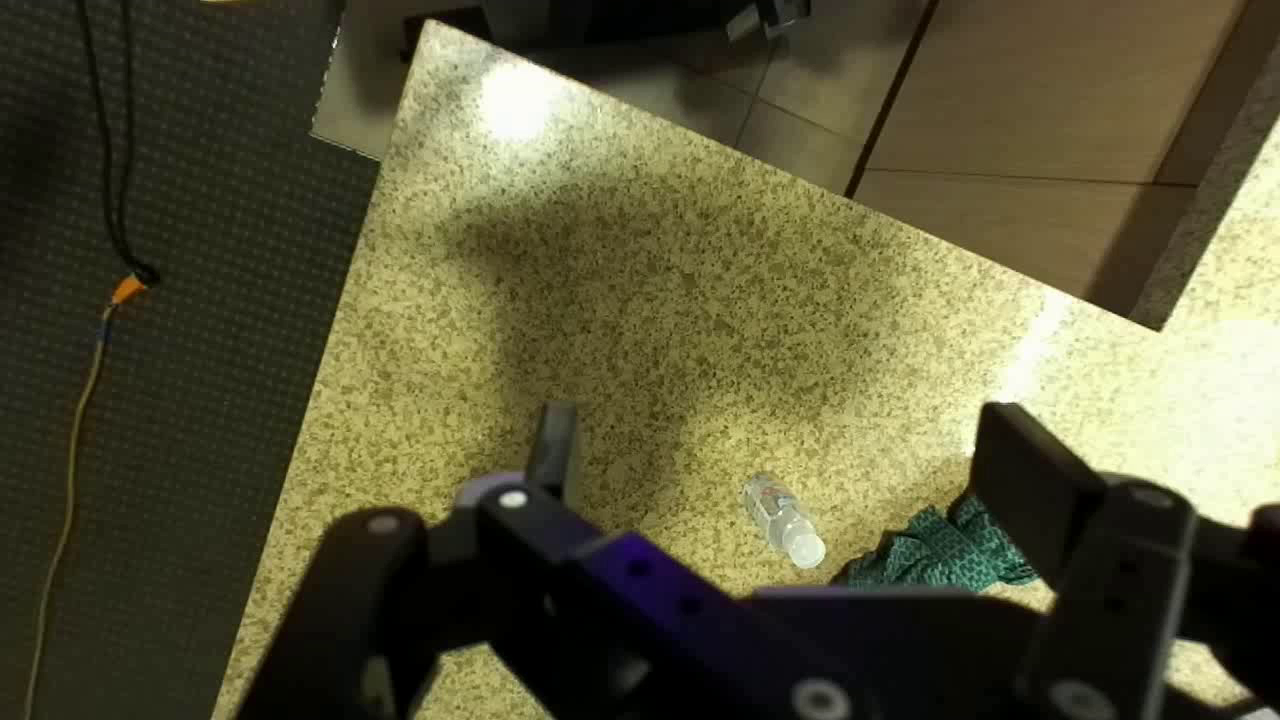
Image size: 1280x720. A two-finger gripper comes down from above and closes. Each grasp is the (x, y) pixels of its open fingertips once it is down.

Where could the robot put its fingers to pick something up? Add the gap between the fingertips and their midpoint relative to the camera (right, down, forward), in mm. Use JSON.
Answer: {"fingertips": [[757, 551], [818, 509]], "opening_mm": 52, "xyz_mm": [100, 119, 514]}

